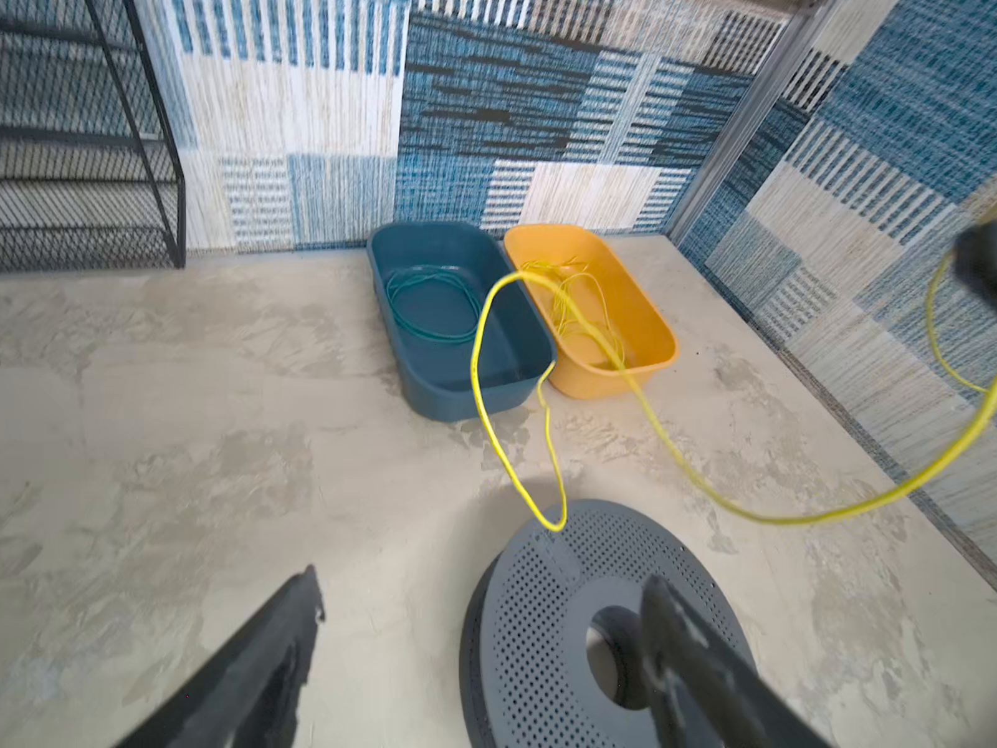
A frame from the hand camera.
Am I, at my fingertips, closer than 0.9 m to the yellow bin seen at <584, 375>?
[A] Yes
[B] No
[A] Yes
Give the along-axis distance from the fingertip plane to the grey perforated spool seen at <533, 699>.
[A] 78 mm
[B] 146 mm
[A] 78 mm
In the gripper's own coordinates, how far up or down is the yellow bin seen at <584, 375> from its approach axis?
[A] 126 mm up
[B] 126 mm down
[B] 126 mm down
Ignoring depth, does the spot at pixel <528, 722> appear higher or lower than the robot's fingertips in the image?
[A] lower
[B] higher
[A] lower
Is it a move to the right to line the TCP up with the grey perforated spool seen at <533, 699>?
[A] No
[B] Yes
[B] Yes
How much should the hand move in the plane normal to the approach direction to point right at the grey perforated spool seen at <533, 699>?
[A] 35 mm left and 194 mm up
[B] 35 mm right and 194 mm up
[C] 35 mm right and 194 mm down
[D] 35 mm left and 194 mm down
[C] 35 mm right and 194 mm down
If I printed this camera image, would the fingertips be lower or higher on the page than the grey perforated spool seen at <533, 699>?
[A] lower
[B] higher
[B] higher
